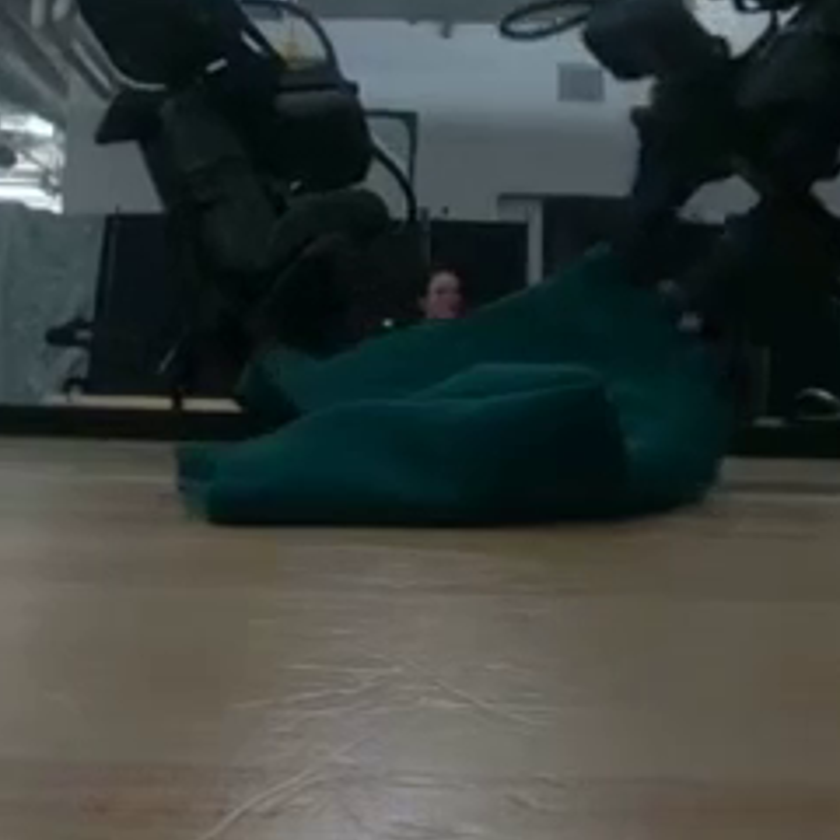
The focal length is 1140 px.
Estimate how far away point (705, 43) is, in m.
0.480
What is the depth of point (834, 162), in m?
0.502
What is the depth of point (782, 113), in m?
0.492
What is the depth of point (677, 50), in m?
0.474
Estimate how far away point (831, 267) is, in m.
0.539
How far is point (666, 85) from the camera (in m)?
0.504
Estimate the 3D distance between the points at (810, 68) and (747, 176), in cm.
5.5
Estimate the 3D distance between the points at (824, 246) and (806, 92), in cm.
7.9
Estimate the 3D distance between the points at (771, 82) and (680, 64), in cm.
5.4
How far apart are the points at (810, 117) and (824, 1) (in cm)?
5.7
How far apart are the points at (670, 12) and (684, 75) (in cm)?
2.7
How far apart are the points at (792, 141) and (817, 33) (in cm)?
5.0
